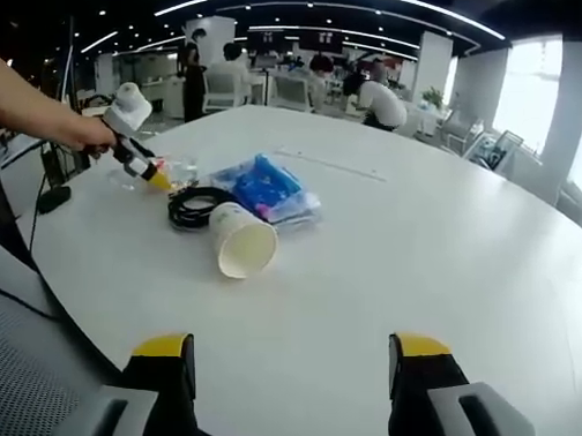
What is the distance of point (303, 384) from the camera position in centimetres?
18.1

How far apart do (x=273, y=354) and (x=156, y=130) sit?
159.17 inches

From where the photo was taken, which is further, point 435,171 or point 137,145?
point 435,171

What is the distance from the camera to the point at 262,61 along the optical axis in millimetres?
3076

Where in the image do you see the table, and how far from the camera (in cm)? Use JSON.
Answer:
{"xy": [461, 294], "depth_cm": 27.4}

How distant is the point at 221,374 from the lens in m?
0.180

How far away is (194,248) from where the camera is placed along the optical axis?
31.1 cm

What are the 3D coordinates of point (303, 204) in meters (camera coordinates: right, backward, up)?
(0.018, -0.363, 0.020)

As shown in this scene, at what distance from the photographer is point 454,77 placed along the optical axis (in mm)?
3936

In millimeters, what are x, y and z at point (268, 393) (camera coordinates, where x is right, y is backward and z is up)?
(-19, -171, -152)

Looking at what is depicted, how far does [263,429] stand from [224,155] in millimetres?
567

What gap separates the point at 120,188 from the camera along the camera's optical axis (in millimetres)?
426

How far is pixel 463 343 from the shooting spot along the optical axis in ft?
0.688

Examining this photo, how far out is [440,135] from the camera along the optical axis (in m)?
2.282

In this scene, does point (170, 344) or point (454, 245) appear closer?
point (170, 344)

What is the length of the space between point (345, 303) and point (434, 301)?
125 mm

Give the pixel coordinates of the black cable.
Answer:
[194, 207]

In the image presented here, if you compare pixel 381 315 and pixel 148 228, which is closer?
pixel 381 315

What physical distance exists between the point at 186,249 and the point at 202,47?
359.6 centimetres

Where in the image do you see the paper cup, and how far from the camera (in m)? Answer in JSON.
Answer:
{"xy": [243, 241], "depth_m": 0.258}
